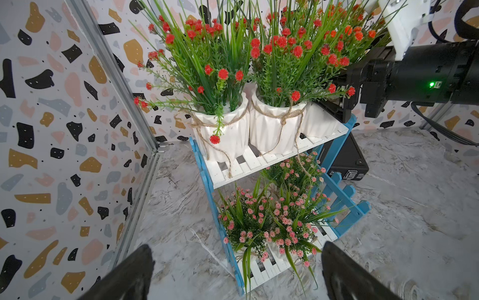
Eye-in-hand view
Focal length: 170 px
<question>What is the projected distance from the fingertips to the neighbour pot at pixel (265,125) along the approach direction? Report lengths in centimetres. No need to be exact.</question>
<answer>18 cm</answer>
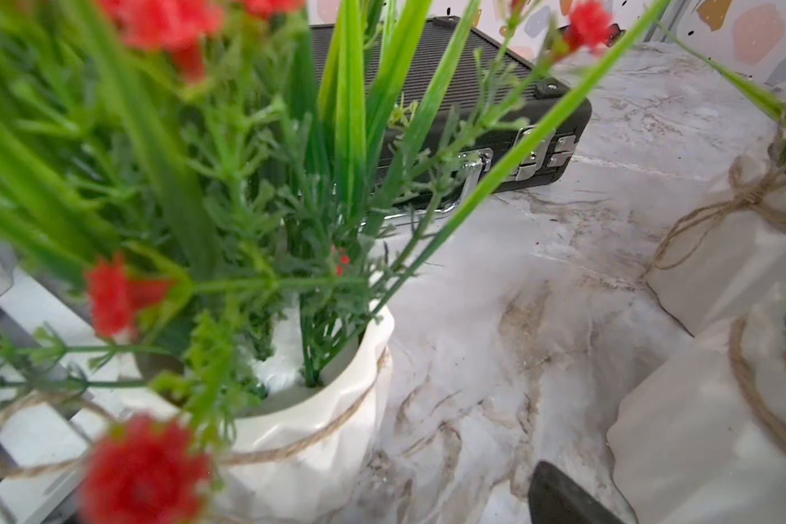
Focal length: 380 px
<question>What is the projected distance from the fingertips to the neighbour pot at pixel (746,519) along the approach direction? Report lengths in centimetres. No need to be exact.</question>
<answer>1 cm</answer>
